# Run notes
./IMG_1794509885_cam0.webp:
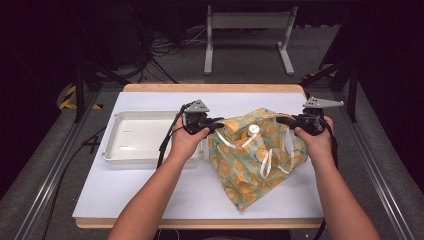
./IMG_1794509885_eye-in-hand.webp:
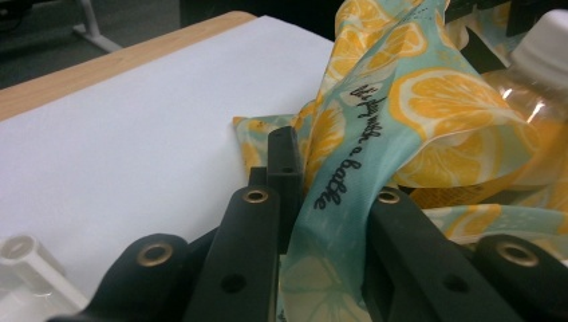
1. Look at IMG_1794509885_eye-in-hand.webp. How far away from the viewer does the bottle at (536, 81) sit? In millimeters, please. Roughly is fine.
95 mm
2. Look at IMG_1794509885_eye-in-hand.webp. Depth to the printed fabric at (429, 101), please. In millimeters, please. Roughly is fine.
85 mm
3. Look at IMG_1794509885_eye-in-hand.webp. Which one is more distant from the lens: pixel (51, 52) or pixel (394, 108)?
pixel (51, 52)
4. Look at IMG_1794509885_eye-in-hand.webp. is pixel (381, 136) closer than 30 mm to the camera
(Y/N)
N
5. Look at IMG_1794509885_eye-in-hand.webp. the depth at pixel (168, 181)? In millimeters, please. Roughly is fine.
228 mm
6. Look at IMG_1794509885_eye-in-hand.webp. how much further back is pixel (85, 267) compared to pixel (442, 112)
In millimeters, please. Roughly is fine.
92 mm
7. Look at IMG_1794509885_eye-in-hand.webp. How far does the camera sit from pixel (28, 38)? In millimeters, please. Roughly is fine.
1442 mm
